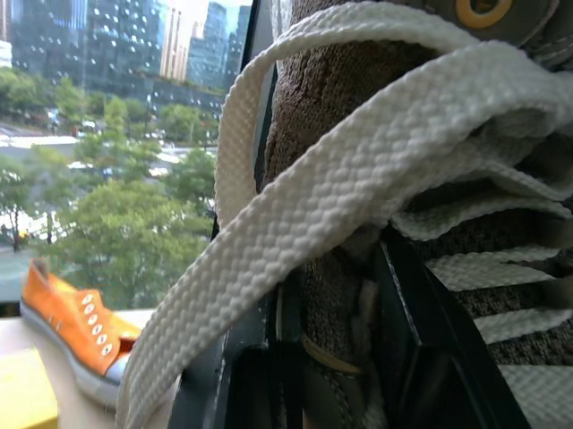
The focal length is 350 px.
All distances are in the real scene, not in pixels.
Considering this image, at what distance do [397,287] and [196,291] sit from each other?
0.037 meters

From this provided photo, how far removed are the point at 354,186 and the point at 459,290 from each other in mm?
47

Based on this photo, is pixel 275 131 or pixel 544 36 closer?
pixel 544 36

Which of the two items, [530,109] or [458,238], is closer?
[530,109]

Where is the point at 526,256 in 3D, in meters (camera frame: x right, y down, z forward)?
(0.056, 0.011, 0.083)

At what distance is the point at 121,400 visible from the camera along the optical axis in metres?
0.073

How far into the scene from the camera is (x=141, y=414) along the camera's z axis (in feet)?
0.217

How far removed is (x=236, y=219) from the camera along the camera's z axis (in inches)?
2.44

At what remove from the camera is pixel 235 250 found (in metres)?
0.060

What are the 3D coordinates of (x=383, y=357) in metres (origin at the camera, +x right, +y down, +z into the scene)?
(0.019, 0.030, 0.071)

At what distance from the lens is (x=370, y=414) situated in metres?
0.073

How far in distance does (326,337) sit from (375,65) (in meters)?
0.062

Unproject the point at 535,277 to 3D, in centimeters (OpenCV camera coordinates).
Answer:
(5.8, 1.5, 8.2)

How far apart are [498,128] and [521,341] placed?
0.165 ft

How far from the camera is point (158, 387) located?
0.064 m

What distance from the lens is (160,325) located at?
0.215 ft

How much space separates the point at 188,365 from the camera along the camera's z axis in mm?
60

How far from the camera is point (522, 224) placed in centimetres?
8.2

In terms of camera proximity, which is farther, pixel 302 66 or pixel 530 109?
pixel 302 66
